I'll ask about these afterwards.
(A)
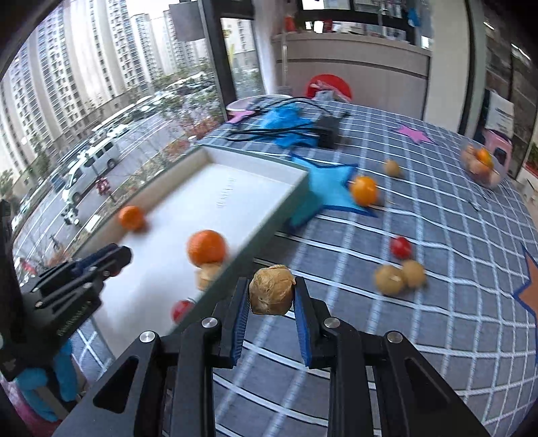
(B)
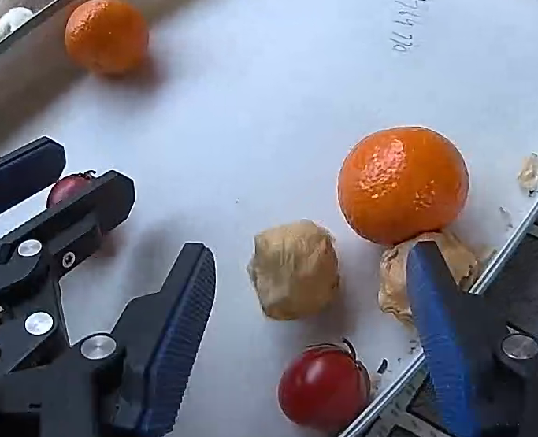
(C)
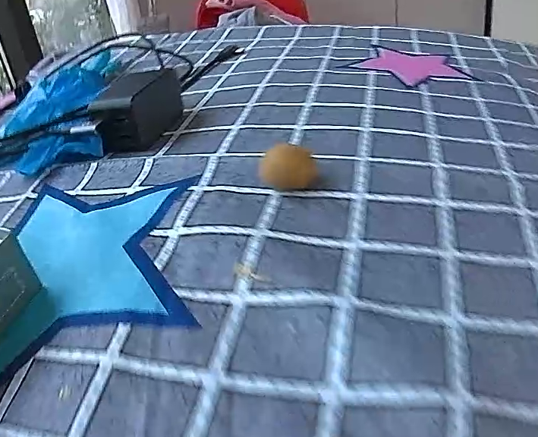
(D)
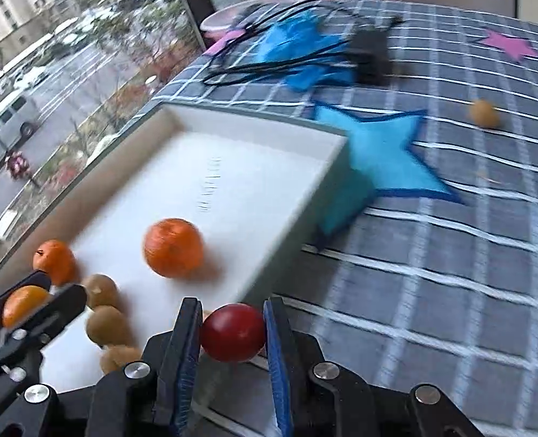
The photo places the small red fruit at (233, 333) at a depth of 4.3 in.
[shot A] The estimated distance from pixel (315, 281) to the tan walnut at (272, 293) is 3.3 in.
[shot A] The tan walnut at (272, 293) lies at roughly 4.2 in from the camera.
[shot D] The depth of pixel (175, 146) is 12.3 in.
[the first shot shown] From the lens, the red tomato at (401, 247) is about 6.8 in away.
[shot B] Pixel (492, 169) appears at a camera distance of 6.4 in.
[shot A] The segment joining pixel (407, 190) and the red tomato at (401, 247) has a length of 4.8 in.
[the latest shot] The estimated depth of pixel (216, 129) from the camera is 11.8 in.
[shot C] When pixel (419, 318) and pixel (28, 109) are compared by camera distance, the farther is pixel (28, 109).
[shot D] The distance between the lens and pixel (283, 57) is 13.4 in.
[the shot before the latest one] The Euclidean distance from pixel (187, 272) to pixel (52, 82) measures 11.5 in.
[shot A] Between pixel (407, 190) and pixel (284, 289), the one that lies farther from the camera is pixel (407, 190).
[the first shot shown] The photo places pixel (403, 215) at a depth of 8.5 in.
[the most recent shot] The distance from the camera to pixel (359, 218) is 8.4 in.
